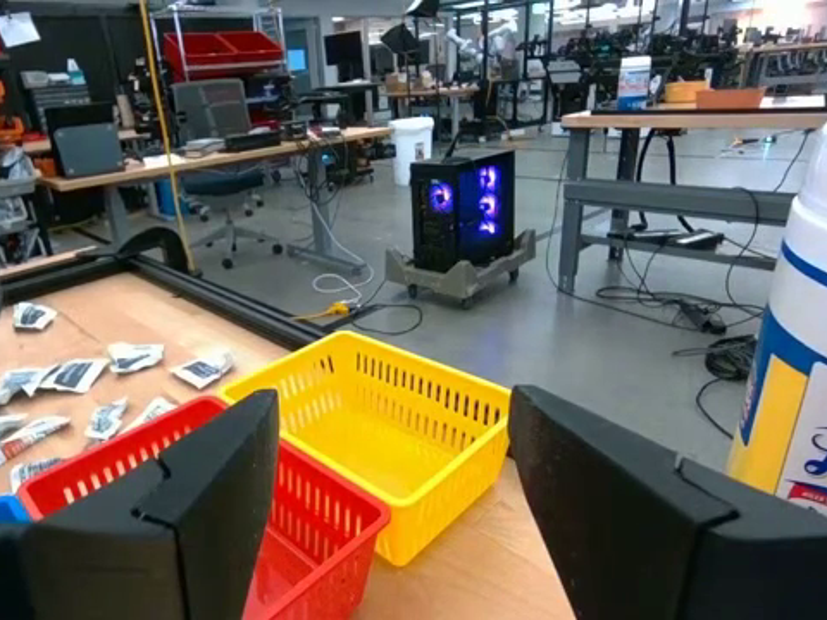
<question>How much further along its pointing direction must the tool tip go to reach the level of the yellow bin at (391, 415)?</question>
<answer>23.2 cm</answer>
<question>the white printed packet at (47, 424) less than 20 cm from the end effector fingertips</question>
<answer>no</answer>
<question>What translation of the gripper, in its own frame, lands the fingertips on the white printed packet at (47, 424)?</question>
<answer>left: 23.1 cm, down: 16.9 cm and forward: 26.6 cm</answer>
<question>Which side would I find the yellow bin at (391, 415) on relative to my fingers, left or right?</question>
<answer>right</answer>
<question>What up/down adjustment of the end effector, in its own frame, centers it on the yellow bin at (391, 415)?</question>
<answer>down: 14.0 cm</answer>
